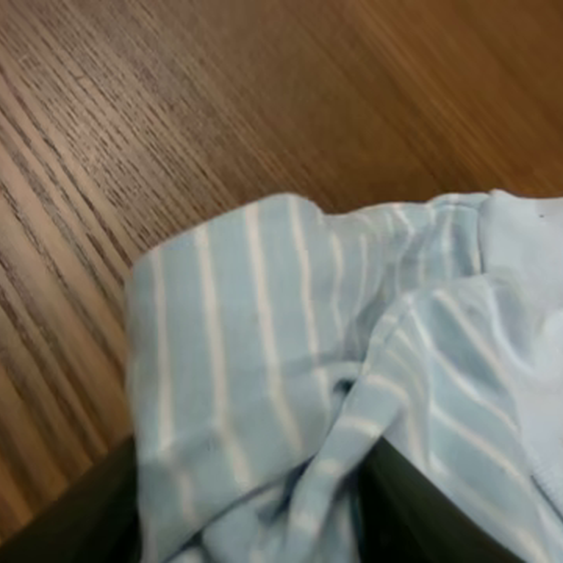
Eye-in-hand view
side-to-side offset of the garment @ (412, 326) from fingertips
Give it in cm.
Just about 3.4 cm to the right.
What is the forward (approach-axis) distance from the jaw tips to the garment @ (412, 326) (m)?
It's 0.023 m.
